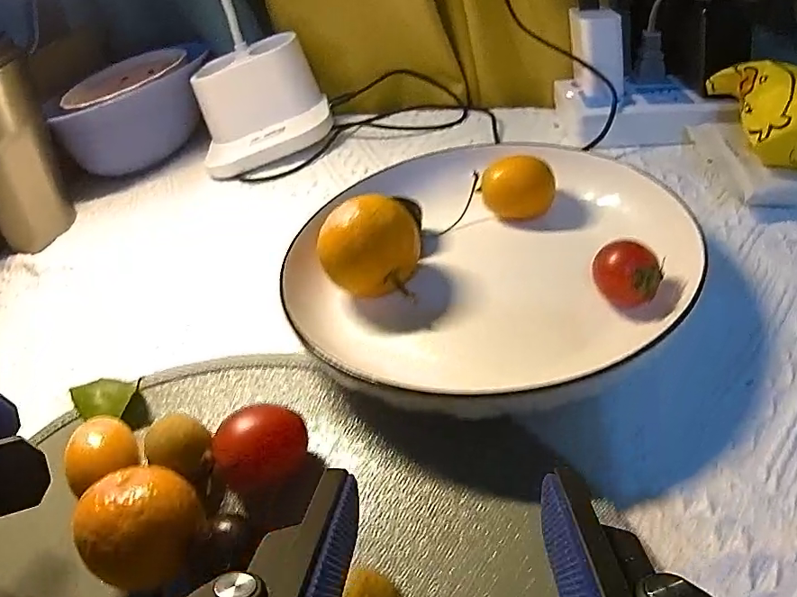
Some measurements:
1. If you counted objects on each side of the photo's vertical midline, which side's count, left or right, would leave out the bowl @ (124, 112)?
right
2. To put the red tomato @ (627, 273) dead centre, is aiming the camera a bit more to the left the correct fix?
no
3. If the robot was trying to centre the bowl @ (124, 112), did its aim overshoot to the left?
no
